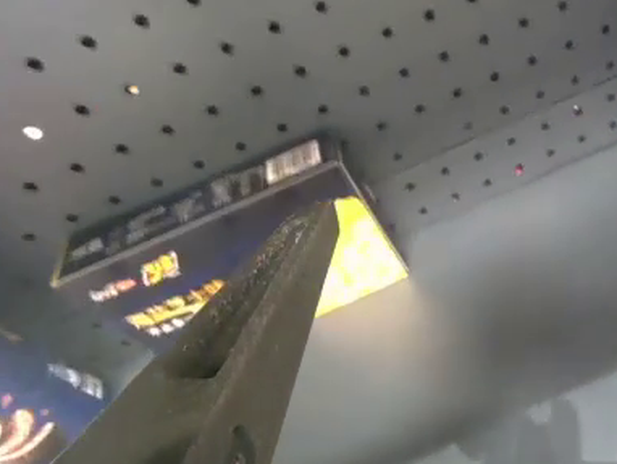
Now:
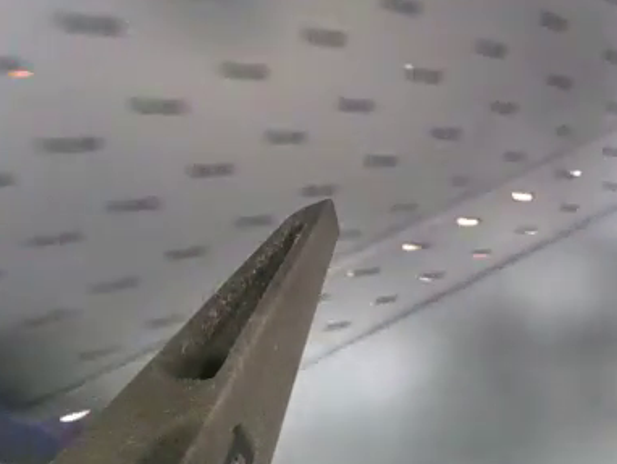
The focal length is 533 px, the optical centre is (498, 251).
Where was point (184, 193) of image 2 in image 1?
[463, 52]
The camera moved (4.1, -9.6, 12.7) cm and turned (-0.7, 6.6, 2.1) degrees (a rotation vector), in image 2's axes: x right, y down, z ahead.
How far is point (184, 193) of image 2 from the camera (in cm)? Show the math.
Same point in image 1: (463, 52)
Lens distortion: small
With the camera's turn undone = (463, 52) rotated by (0.7, -6.6, -2.1) degrees = (393, 44)
Shift in x = 393 - 184 = 209 px
Pixels from centre = 393 - 498 = -105 px
Depth = (focal length * move right - pixels from centre * move ahead) / shift = (533 * 4.1 - (-105) * 12.7) / 209 = (2185.3 - (-1333.5)) / 209 = 3518.8 / 209 = 16.8 cm
